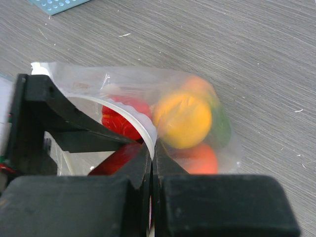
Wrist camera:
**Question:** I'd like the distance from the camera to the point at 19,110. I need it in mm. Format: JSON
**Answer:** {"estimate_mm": 111}

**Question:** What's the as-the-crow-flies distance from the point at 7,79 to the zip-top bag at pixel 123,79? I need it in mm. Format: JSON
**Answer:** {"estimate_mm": 272}

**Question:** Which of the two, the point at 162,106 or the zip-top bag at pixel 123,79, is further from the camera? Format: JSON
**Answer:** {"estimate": "zip-top bag at pixel 123,79"}

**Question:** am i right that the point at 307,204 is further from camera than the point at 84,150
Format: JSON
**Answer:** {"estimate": true}

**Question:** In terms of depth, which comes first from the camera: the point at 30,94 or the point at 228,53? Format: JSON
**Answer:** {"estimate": "point at 30,94"}

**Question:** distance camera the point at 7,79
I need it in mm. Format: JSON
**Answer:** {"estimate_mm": 427}

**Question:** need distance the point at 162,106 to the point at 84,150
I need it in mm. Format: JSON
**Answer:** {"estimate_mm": 112}

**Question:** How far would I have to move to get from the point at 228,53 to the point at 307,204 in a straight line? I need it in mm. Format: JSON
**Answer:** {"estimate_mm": 276}

